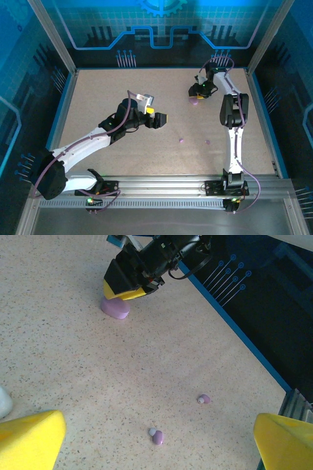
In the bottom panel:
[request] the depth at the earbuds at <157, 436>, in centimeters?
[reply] Approximately 29.8cm.
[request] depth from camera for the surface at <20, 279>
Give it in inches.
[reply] Approximately 13.5in.
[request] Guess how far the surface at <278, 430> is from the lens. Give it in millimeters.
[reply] Approximately 77mm.
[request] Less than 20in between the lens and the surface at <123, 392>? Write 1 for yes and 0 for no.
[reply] 1
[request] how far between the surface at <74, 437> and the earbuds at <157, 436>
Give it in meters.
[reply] Approximately 0.122m.
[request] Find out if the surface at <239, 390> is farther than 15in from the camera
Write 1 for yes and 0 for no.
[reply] 1
